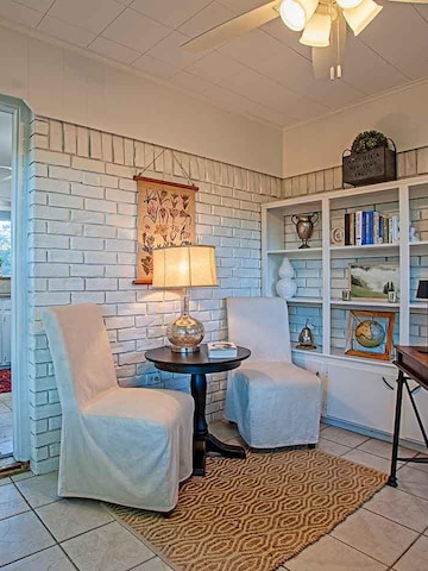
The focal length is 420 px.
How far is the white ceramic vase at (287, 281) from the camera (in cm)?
377.6
